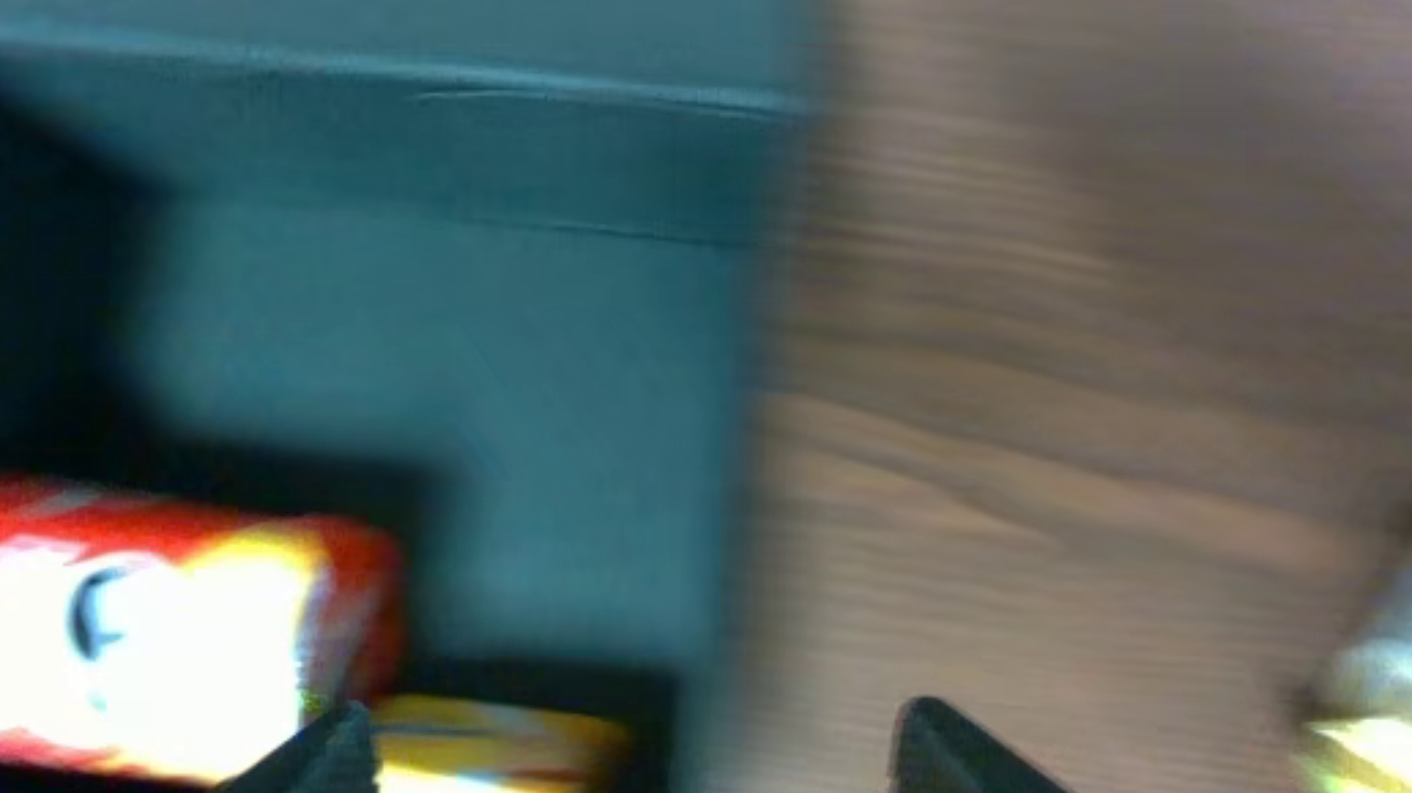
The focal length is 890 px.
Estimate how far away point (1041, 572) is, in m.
0.26
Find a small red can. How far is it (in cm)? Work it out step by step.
Position in the image: (99, 630)
Opposite edges: (95, 771), (129, 497)
Apparent size = sqrt((129 - 95)^2 + (771 - 497)^2) = 276 px
Physical size ≈ 6.3 cm
Depth = focal length * physical size / apparent size = 890 * 6.3 / 276 = 20.3 cm
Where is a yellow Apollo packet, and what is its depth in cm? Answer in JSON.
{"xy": [496, 767], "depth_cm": 20.1}
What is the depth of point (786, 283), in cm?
27.0
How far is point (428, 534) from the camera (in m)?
0.26
